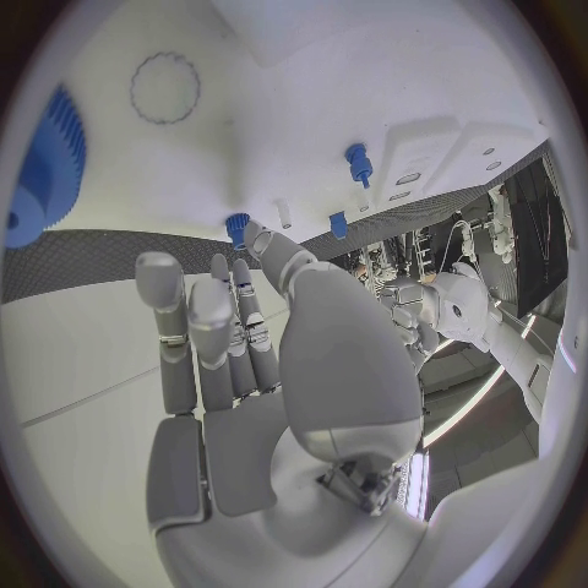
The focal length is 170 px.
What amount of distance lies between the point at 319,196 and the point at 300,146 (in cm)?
6.3

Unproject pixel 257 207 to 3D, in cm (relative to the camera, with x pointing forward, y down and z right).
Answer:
(12.5, -5.6, -2.5)

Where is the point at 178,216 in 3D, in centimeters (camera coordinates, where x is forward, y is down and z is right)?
(9.6, -4.4, -7.7)

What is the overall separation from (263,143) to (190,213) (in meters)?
0.067

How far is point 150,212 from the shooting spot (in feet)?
0.253

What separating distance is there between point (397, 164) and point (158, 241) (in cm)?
20.4

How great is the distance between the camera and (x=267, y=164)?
8.2cm

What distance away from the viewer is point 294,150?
0.249ft

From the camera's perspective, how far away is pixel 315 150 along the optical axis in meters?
0.079

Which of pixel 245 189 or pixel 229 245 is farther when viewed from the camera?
pixel 229 245

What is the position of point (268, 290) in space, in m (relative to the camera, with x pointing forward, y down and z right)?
(1.217, -0.020, -0.150)

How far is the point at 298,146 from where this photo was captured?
7.4 cm

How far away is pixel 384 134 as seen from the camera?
6.9 cm

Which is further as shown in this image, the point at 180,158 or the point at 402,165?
the point at 402,165

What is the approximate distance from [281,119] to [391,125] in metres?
0.062

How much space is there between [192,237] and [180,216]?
1.49 inches

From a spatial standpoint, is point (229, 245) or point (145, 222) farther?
point (229, 245)

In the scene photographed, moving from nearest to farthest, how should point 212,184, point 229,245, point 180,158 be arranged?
1. point 180,158
2. point 212,184
3. point 229,245

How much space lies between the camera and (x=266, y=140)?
65 mm

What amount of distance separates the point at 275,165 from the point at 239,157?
22mm

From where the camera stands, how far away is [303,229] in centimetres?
20.8

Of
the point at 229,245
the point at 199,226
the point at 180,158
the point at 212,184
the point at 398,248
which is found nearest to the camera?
the point at 180,158

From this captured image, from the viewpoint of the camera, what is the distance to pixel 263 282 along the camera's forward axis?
119.2 centimetres
